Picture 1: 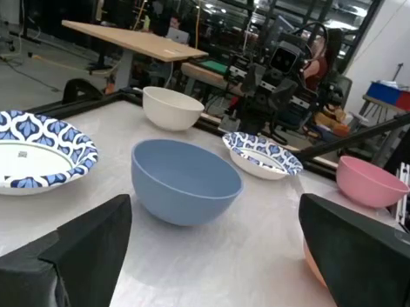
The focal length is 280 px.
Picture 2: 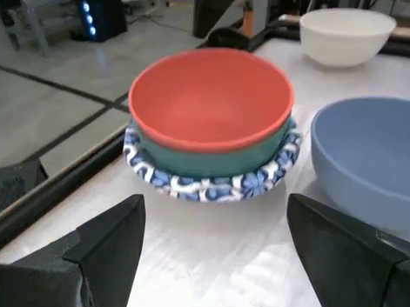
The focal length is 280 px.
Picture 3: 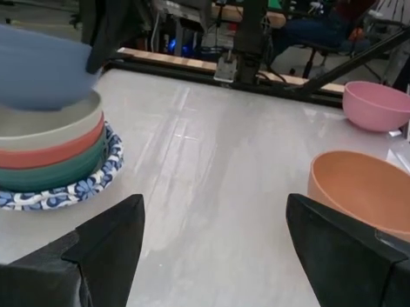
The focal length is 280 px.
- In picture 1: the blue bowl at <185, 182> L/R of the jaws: Left.
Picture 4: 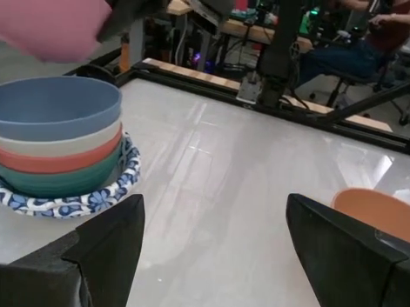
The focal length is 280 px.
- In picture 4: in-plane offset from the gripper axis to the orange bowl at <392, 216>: Right 27.8 cm and down 15.7 cm.
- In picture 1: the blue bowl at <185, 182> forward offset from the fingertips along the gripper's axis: 30.2 cm.
